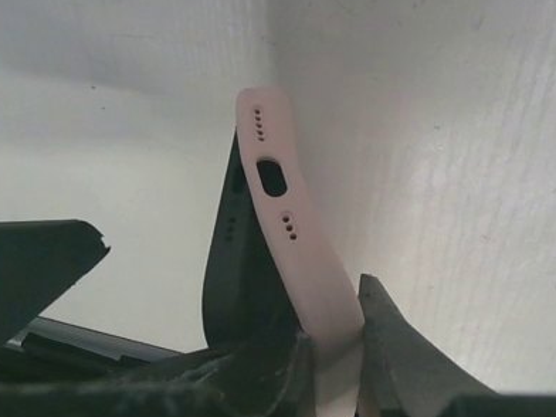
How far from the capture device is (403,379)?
0.077 m

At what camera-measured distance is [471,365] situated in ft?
0.777

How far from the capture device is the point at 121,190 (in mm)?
228

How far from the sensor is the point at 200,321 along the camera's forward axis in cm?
28.3

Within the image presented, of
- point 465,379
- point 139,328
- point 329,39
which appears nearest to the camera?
point 465,379

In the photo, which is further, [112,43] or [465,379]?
[112,43]

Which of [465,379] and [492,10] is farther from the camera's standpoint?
[492,10]

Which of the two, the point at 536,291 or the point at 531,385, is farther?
the point at 531,385

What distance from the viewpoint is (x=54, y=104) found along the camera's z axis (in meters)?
0.206

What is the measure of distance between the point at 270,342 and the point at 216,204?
0.124 metres

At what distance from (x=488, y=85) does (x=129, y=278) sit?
19.2 centimetres

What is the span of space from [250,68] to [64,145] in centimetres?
9.0

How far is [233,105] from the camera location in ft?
0.589

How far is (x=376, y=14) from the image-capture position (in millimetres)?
143

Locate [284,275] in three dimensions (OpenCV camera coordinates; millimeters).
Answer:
(1, 12, 101)

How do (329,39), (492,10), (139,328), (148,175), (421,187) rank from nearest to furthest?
(492,10) < (329,39) < (421,187) < (148,175) < (139,328)

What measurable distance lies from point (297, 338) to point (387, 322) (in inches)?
0.71

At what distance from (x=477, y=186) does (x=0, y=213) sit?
21.3 cm

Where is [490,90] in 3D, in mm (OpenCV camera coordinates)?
(58, -32, 146)

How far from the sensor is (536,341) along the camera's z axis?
21.2 centimetres

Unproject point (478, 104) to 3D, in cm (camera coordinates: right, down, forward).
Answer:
(5.6, -2.9, 15.0)

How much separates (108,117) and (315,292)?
0.130 m

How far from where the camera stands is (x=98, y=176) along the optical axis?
227 millimetres
